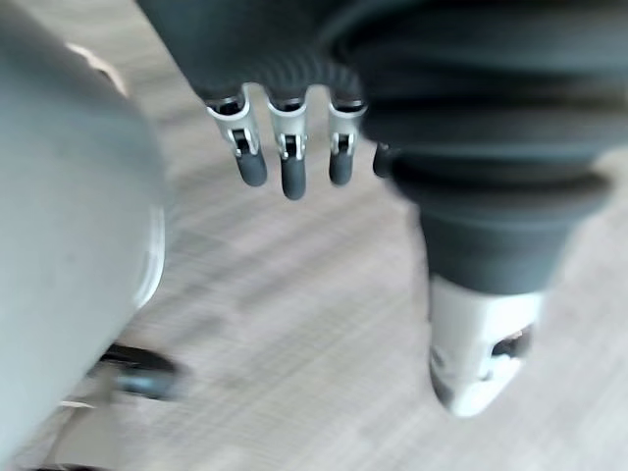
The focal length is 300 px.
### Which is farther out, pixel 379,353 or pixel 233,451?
pixel 379,353

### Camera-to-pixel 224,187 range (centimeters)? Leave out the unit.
54.5

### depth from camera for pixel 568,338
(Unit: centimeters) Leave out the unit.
95.3

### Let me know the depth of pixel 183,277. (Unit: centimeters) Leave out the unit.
51.9

